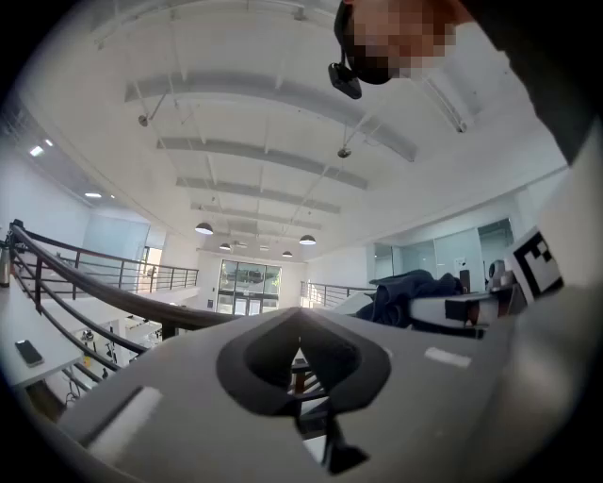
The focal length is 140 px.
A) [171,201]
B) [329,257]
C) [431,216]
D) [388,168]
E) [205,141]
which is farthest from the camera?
[329,257]

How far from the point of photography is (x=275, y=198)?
384.8cm

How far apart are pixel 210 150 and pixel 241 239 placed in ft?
14.933

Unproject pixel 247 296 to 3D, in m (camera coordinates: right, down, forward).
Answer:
(-2.407, 2.504, 6.082)

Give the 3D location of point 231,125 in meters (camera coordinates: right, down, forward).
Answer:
(-1.184, -1.996, 1.929)

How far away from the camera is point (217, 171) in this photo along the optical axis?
119.67 inches

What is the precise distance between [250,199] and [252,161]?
161.6 centimetres

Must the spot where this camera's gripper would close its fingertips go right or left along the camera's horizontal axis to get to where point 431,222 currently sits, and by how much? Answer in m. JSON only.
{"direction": "right", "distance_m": 2.098}

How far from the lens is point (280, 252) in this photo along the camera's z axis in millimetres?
6823

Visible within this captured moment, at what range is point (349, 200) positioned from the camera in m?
3.964

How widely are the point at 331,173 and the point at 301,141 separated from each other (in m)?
0.979

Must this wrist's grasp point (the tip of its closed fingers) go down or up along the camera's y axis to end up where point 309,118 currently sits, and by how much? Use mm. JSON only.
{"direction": "up", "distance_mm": 1789}

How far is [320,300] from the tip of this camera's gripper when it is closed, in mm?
5531

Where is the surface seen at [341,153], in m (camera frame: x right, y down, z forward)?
(0.513, -1.099, 1.578)

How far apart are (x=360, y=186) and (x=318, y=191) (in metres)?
1.092

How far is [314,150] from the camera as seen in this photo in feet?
8.075

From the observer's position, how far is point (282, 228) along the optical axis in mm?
5888

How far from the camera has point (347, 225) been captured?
13.056ft

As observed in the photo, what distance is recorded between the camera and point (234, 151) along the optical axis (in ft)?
7.880

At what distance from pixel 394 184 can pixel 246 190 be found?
3.587 metres

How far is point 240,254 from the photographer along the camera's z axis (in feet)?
20.646

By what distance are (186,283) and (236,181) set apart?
4.746 m

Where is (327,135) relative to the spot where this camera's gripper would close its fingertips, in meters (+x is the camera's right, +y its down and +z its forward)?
(0.457, -1.875, 1.992)

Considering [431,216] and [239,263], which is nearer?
[431,216]

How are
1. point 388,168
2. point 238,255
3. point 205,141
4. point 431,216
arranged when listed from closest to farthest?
1. point 431,216
2. point 205,141
3. point 388,168
4. point 238,255

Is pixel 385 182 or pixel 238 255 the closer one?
pixel 385 182

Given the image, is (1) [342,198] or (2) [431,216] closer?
(2) [431,216]
